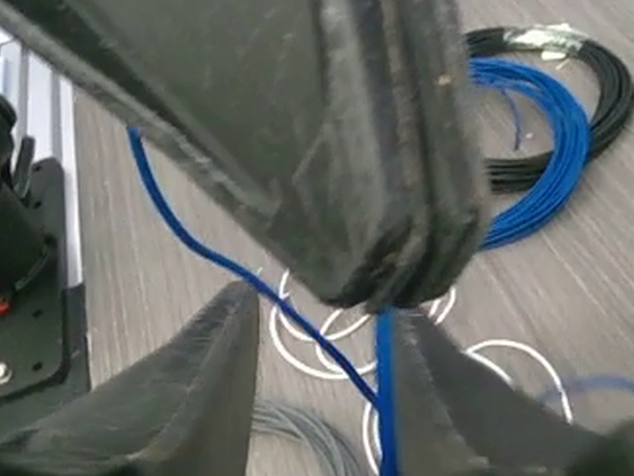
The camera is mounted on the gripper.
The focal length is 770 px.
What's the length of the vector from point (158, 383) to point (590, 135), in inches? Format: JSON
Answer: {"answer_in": 14.6}
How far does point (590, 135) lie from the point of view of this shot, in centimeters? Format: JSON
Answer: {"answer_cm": 41.7}
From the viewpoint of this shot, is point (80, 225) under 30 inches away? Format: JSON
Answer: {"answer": true}
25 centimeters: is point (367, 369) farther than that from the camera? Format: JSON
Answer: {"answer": true}
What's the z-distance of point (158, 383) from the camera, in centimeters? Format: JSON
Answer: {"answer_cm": 9.5}
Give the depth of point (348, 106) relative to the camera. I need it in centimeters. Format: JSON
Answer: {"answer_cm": 7.5}
